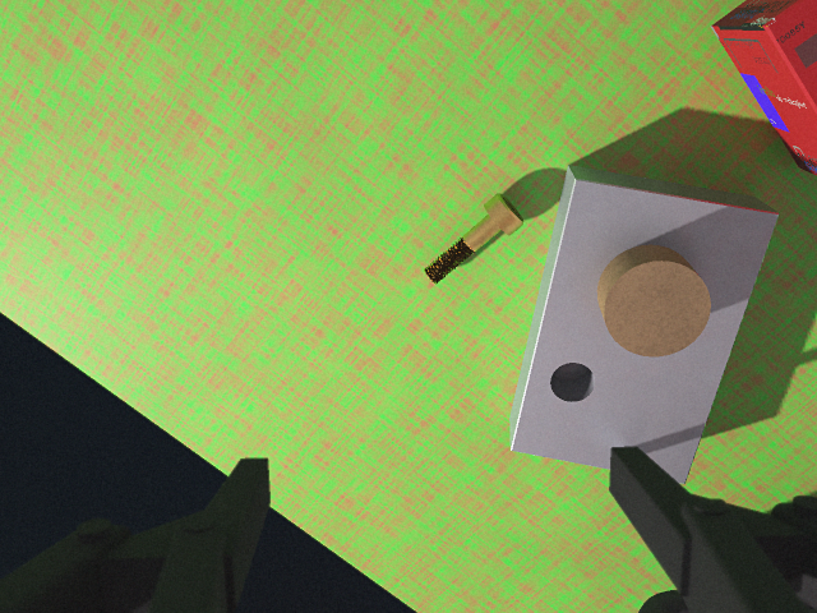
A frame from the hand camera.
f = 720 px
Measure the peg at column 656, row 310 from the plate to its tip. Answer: 0.02 meters
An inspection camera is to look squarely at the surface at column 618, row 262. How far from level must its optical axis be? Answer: 1°
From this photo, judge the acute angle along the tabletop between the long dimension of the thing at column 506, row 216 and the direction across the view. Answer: 43°
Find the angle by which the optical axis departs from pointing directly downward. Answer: 22°
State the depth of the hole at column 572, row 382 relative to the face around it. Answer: 0.02 meters
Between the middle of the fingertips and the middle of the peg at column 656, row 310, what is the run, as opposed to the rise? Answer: 0.06 meters
